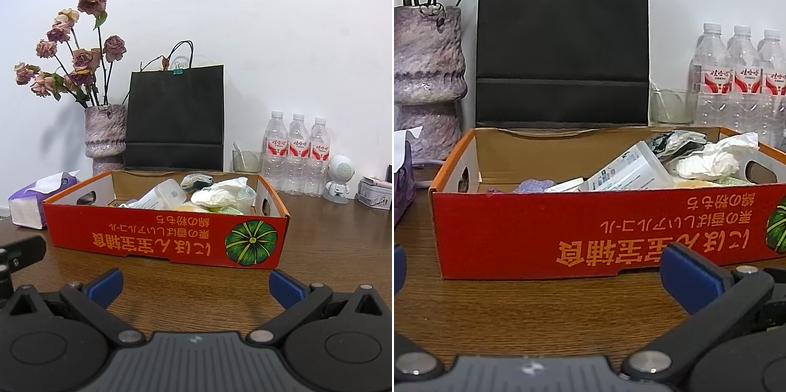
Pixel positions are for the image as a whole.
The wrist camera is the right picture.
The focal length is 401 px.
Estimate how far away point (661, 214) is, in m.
0.273
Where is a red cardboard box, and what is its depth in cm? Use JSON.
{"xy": [623, 233], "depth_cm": 27.6}
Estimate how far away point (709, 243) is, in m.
0.282
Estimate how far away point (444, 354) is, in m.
0.206
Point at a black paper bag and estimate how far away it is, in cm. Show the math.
Location: (561, 37)
Opposite edges: (476, 37), (648, 37)
Span in the image = 648 - 476 = 172 px
Real span ≈ 25.2 cm
Distance = focal length · real span / span in the image = 401 · 25.2 / 172 = 58.8 cm
